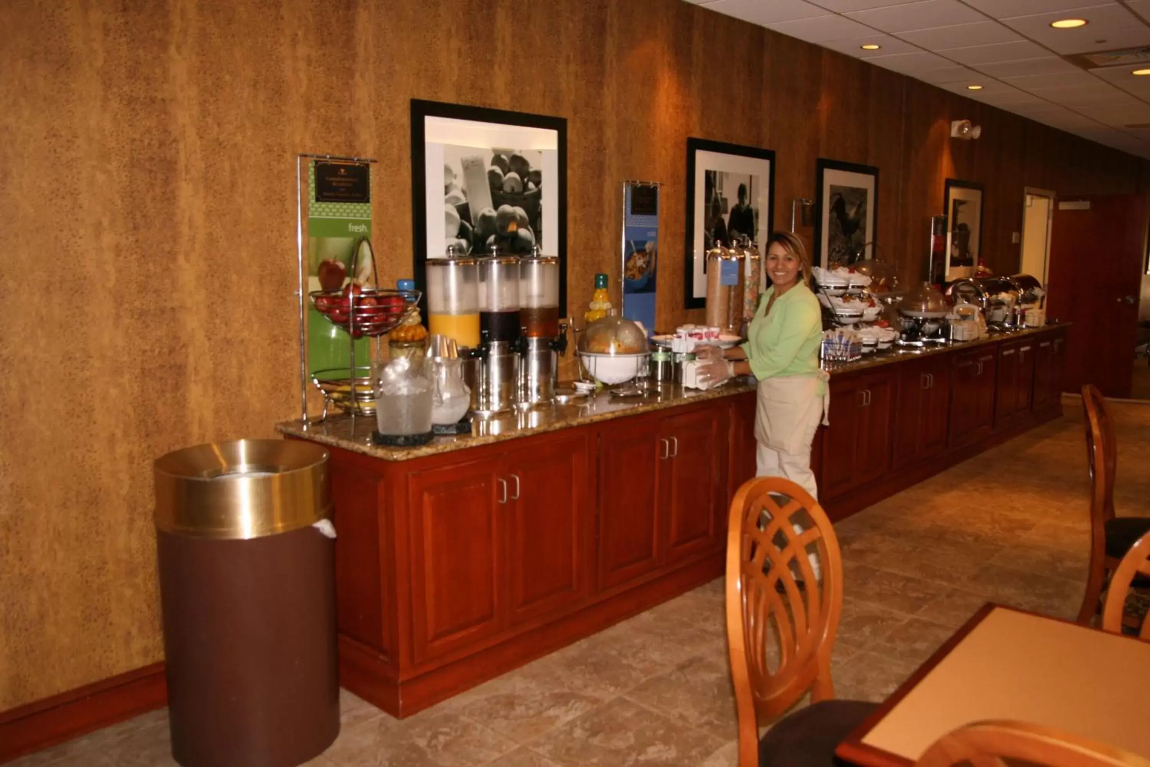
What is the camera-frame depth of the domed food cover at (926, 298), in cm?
660.9
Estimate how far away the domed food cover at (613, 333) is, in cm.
400.8
